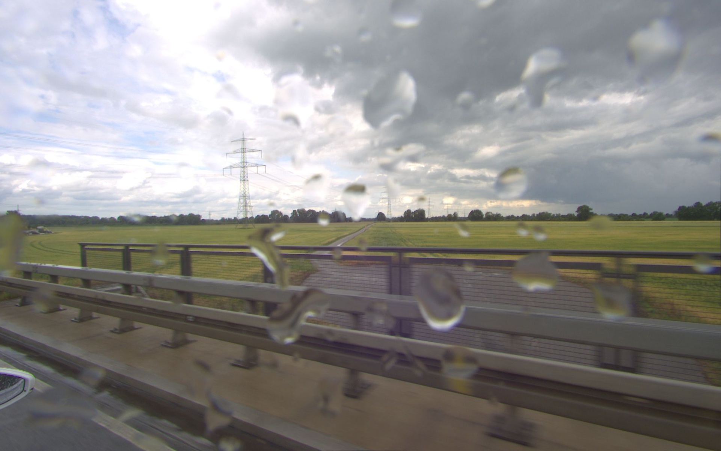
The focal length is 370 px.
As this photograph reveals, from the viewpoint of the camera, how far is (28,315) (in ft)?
21.1

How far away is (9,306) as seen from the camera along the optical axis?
23.8 ft

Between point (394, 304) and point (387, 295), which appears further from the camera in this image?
point (387, 295)

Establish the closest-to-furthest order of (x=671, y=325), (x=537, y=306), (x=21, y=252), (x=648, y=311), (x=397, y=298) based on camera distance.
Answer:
(x=671, y=325) → (x=648, y=311) → (x=537, y=306) → (x=397, y=298) → (x=21, y=252)

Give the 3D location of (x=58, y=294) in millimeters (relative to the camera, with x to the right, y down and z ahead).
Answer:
(-4931, 964, 6014)

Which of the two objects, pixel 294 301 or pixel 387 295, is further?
pixel 387 295

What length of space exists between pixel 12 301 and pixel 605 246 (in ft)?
247

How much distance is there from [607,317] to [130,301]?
81.4 feet

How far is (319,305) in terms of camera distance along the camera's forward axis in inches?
985

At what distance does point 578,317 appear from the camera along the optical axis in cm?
2219

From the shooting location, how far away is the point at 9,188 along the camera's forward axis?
29.1 metres

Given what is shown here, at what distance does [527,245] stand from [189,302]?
71206 millimetres

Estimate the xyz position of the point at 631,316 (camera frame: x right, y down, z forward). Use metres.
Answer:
(15.94, 4.77, 21.75)

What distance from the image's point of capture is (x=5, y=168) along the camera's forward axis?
29048 millimetres

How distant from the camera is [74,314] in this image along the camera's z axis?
6.36m

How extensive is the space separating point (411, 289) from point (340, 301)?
22.8m

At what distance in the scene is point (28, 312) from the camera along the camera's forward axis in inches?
262

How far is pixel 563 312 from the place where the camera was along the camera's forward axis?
2369cm

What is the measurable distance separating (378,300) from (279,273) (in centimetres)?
2288

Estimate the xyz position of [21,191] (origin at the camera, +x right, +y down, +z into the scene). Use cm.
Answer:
(-2711, -310, 2949)

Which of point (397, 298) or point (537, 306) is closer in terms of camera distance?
point (537, 306)

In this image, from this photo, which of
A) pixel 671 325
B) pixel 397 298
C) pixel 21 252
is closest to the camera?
pixel 671 325

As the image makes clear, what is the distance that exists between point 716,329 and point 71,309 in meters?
23.9
